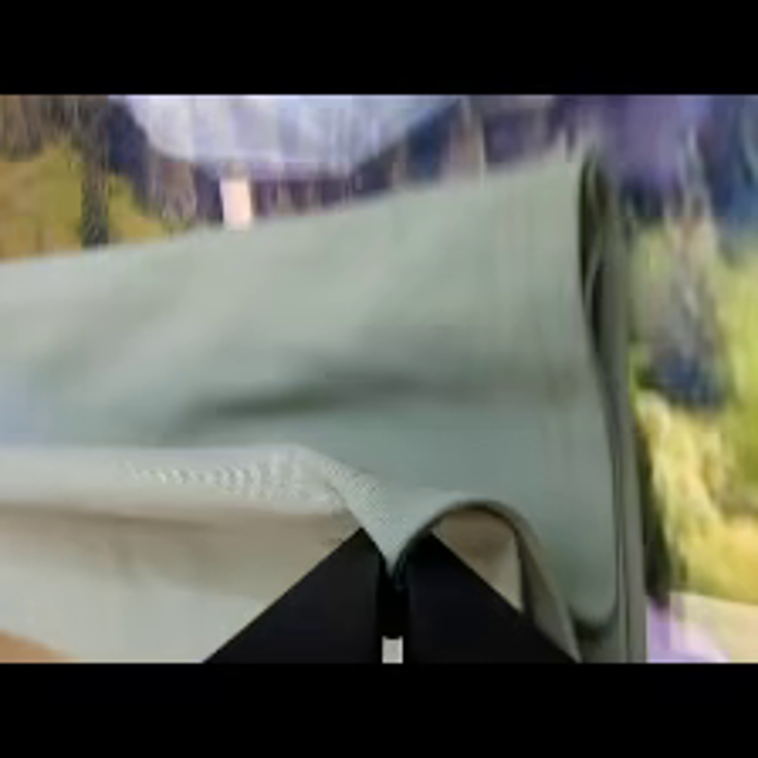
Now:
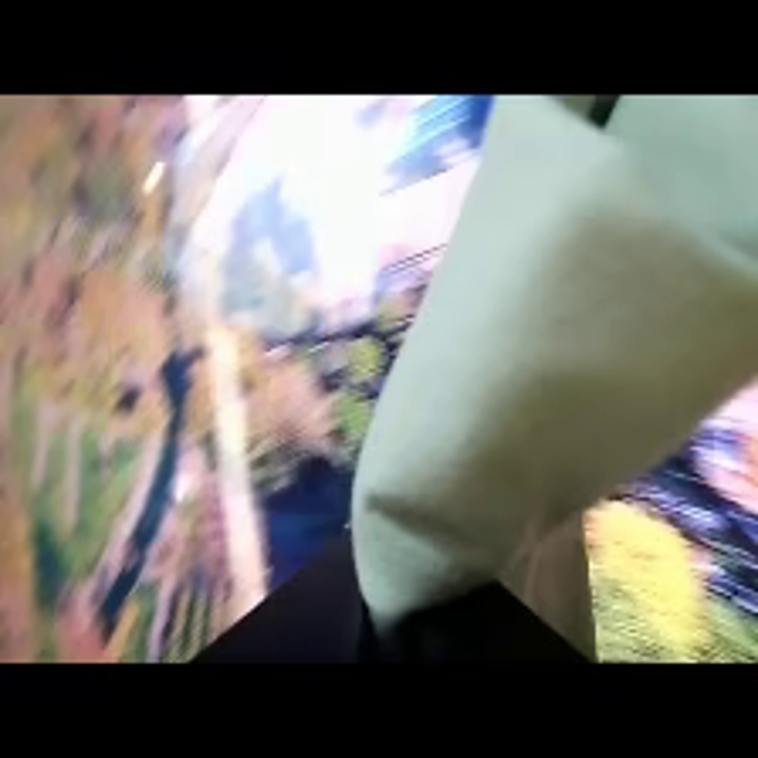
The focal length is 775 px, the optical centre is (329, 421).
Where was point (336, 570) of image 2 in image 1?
on the gripper
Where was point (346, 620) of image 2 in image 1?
on the gripper
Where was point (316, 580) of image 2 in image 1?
on the gripper
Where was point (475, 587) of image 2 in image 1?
on the gripper
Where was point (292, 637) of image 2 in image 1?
on the gripper
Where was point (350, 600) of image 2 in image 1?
on the gripper
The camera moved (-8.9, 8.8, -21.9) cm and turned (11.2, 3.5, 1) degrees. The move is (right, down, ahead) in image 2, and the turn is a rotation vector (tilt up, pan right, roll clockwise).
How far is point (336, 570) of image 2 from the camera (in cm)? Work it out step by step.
Same point in image 1: it moves with the camera, so can't triangulate
Estimated depth ≈ 13.5 cm
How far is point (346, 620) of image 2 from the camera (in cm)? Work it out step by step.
Same point in image 1: it moves with the camera, so can't triangulate
Estimated depth ≈ 11.9 cm
